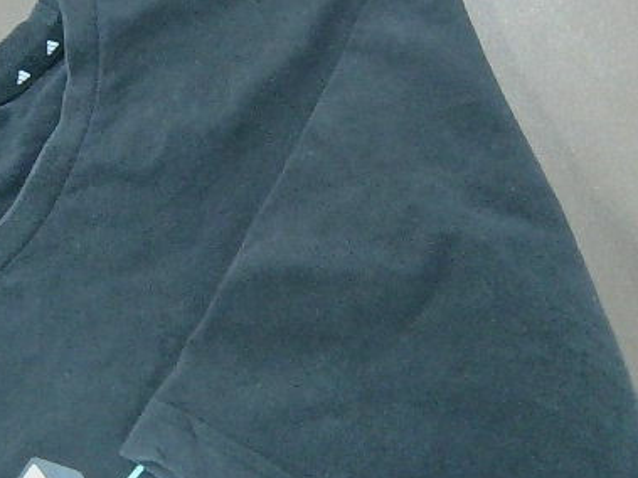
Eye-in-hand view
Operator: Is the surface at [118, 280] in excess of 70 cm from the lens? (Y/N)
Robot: N
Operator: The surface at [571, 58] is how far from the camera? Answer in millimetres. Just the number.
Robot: 286
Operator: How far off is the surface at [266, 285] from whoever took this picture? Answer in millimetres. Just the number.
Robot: 281
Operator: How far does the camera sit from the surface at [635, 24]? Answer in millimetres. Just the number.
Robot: 283
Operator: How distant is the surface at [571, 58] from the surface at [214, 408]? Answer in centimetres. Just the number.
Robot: 18.0
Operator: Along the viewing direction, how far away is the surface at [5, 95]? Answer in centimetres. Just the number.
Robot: 33.0
